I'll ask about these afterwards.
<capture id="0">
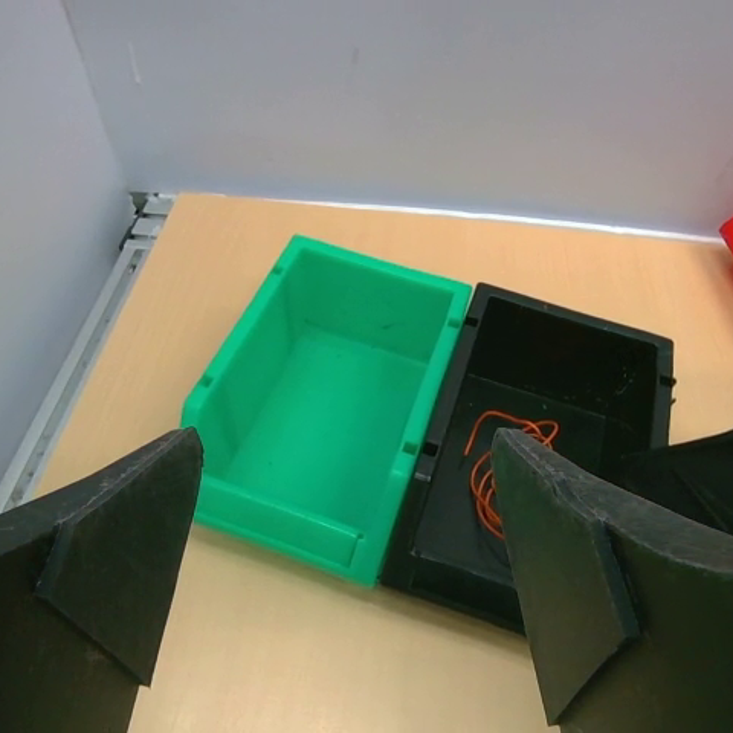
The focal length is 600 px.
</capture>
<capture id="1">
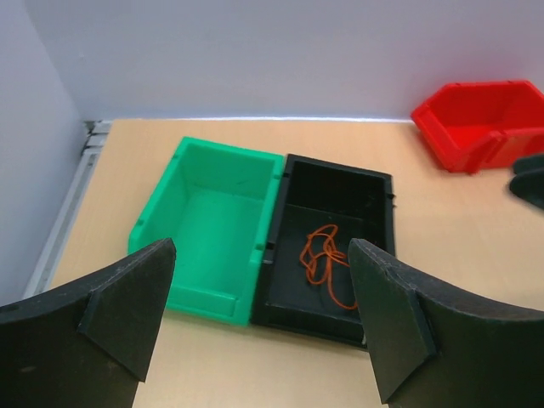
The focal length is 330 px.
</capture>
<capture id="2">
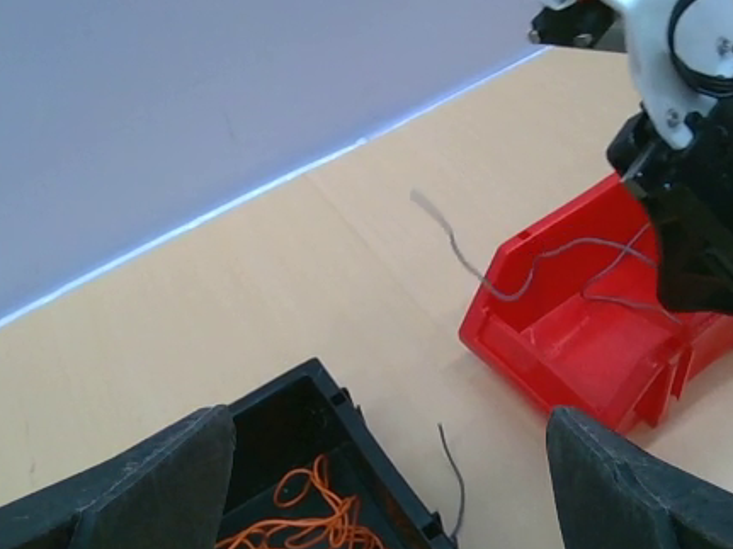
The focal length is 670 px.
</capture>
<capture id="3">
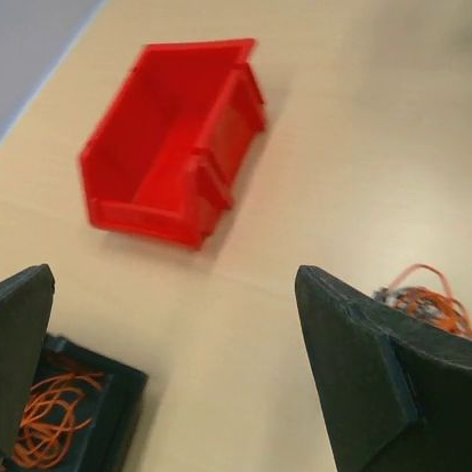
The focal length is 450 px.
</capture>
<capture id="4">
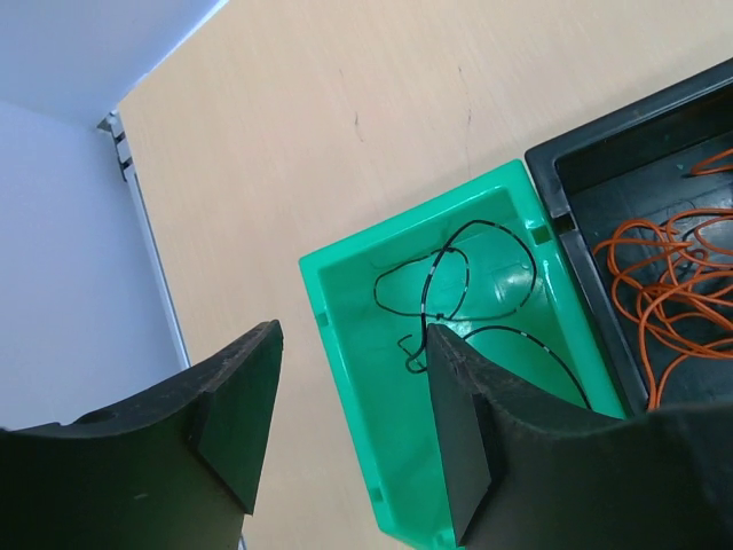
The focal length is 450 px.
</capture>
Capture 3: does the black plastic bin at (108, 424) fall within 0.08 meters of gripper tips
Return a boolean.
false
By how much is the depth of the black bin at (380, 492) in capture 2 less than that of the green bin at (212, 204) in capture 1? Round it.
0.08 meters
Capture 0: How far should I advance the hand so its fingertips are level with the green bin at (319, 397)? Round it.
approx. 0.16 meters
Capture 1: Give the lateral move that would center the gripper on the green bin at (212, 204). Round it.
0.07 meters to the left
